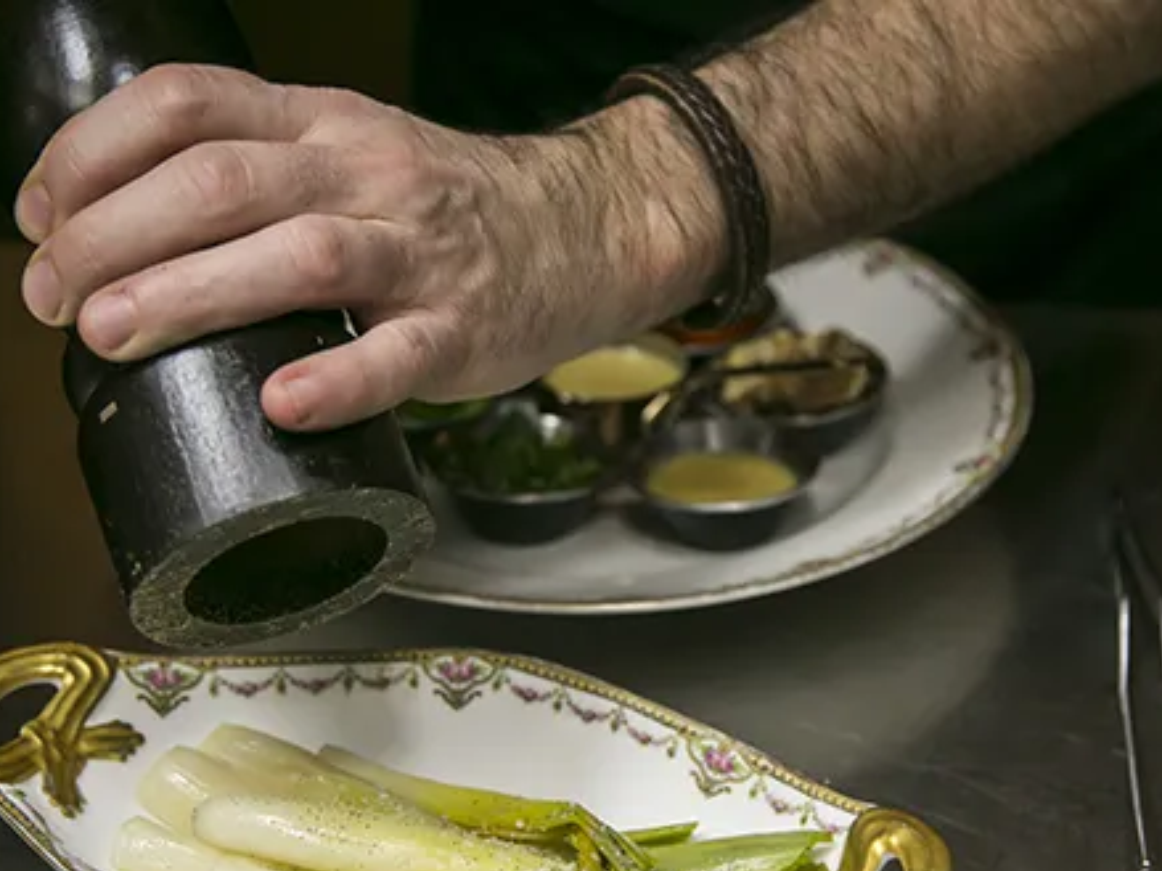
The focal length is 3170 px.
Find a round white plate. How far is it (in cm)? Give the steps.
Pixel: (850, 491)
Edges: (416, 596), (1015, 342)
Span in the image = √((1015 − 416)² + (596 − 342)²) = 651 px
Actual span ≈ 22.9 cm
Distance = focal length × actual span ÷ span in the image = 3170 × 22.9 ÷ 651 = 111.5 cm
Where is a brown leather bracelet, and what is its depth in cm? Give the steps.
Pixel: (726, 178)
Edges: (676, 67), (755, 300)
Span in the image = √((755 − 676)² + (300 − 67)²) = 246 px
Actual span ≈ 7.6 cm
Distance = focal length × actual span ÷ span in the image = 3170 × 7.6 ÷ 246 = 97.9 cm
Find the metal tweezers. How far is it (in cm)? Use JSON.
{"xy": [1158, 612], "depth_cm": 105.6}
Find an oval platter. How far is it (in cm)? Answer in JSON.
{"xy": [459, 747], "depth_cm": 95.7}
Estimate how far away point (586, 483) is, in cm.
111.0
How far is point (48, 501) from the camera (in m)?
1.130
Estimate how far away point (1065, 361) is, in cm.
123.1
